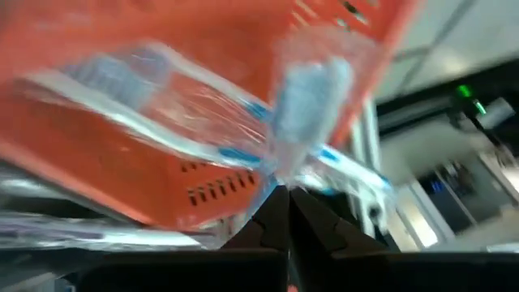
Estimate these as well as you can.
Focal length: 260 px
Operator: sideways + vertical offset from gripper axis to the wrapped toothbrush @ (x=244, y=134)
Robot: left: 0.018 meters, up: 0.020 meters
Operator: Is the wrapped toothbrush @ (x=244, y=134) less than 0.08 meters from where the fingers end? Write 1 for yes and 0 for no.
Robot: 1
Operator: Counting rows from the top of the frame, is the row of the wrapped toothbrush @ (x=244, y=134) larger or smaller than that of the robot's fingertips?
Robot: smaller
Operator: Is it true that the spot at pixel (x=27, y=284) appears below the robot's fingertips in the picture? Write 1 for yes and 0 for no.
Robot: 1
